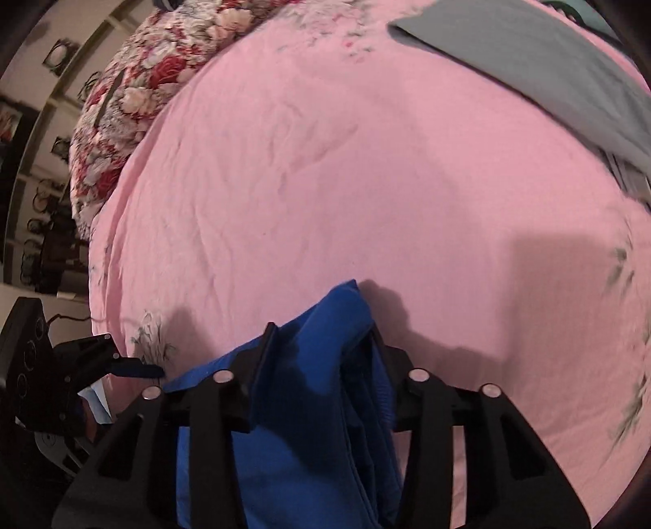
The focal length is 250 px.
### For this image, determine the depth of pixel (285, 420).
The depth is 0.087 metres.

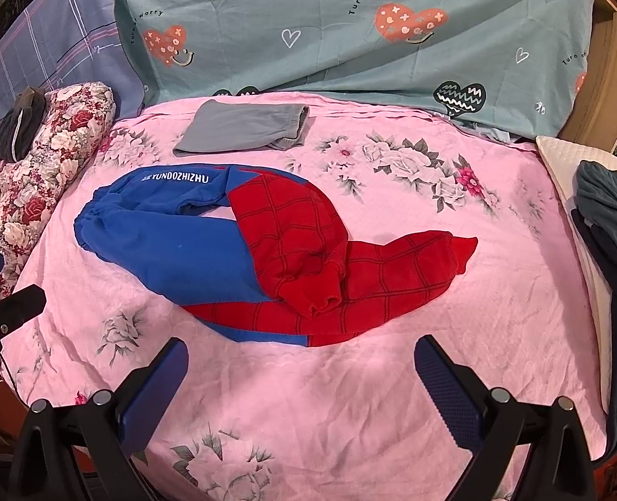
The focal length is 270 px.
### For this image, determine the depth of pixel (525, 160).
The depth is 0.511 metres.

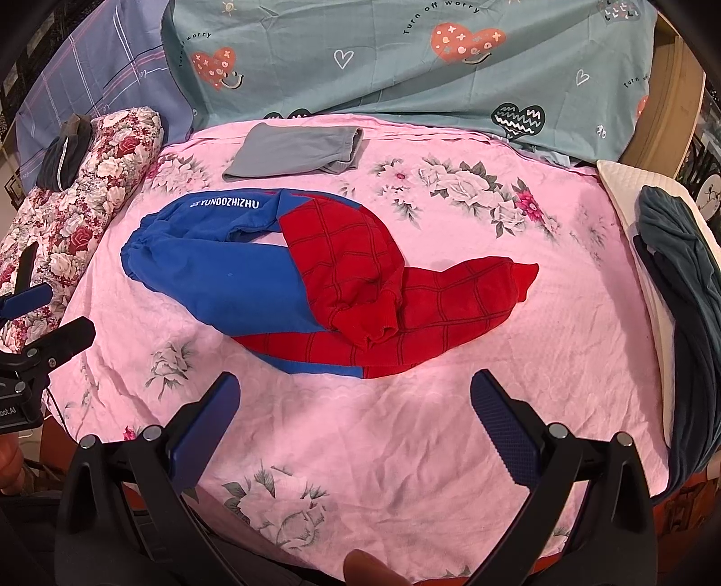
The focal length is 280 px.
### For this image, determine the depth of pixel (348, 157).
The depth is 0.451 metres.

